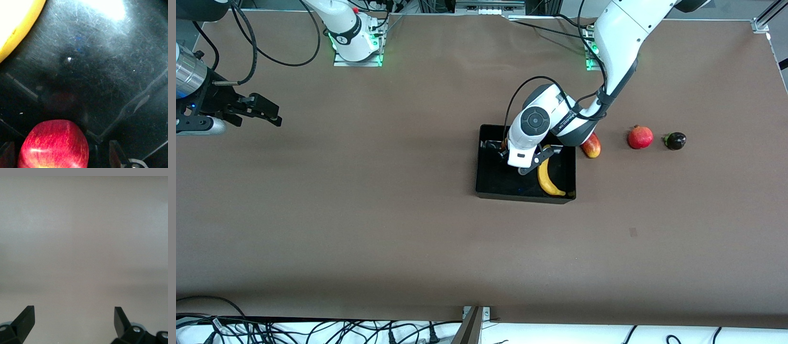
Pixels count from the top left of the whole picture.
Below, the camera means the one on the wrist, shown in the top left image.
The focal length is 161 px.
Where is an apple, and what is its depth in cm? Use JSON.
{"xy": [53, 152], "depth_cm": 13.8}
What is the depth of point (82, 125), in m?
0.194
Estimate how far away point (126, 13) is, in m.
0.150
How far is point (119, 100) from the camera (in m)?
0.180
